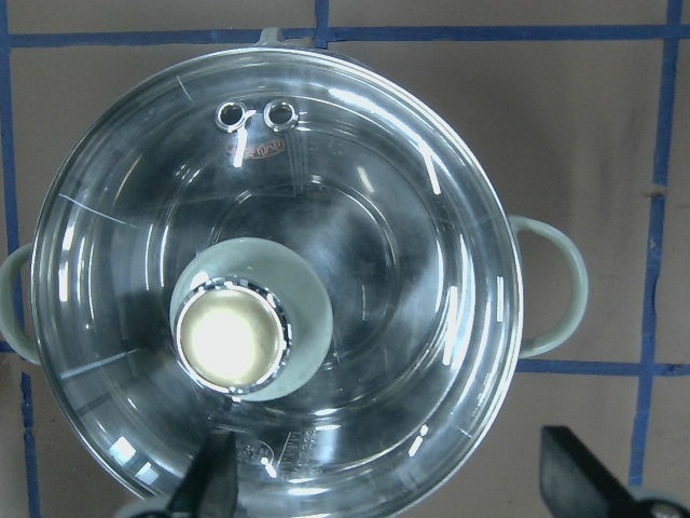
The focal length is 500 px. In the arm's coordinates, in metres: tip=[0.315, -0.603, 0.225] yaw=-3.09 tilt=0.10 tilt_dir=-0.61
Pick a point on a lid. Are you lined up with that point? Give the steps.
Lid: at (286, 148)
Where the gripper would land: (387, 333)
Gap right in the picture ≈ -0.059 m
Gap up in the picture ≈ 0.119 m
Picture right, in the arm's axes = (cos(yaw), sin(yaw)) = (cos(-3.09), sin(-3.09)) = (-0.999, -0.052)
Picture up, in the arm's axes = (-sin(yaw), cos(yaw)) = (0.052, -0.999)
Move = gap right · picture right + gap up · picture up = -0.059 · (-0.999, -0.052) + 0.119 · (0.052, -0.999) = (0.065, -0.116) m
Goal = tip + move = (0.315, -0.603) + (0.065, -0.116) = (0.380, -0.719) m
Distance to move = √(0.065² + (-0.116)²) = 0.133 m
Lined up (within 0.02 m)? 0.133 ≥ 0.02, so no
